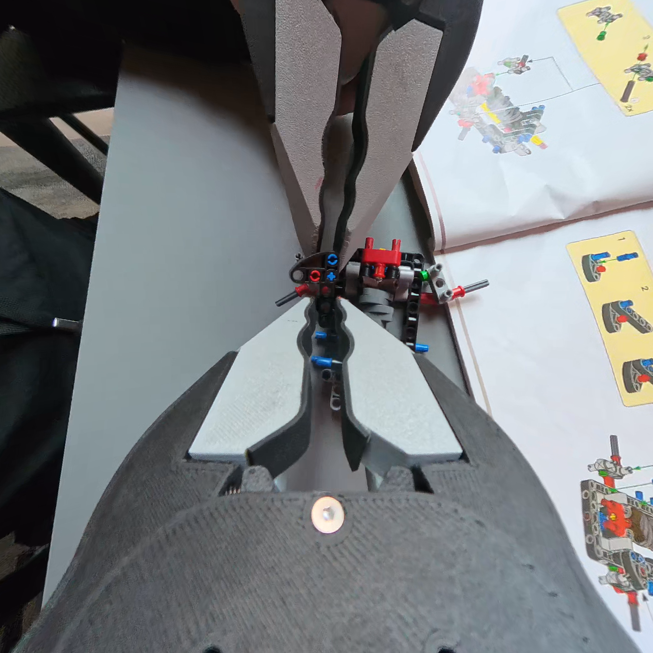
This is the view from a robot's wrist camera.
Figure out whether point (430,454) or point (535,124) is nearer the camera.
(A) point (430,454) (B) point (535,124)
A
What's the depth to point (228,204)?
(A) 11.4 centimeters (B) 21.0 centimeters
B
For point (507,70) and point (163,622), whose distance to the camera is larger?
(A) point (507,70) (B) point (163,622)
A
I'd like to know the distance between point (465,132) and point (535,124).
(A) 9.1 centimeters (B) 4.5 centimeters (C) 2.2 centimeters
B
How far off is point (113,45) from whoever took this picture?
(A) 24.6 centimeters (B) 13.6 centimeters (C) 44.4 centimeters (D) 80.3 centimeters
A
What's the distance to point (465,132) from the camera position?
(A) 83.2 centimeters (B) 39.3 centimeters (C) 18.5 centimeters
C
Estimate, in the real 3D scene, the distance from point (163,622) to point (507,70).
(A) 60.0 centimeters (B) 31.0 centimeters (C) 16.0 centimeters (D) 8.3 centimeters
B
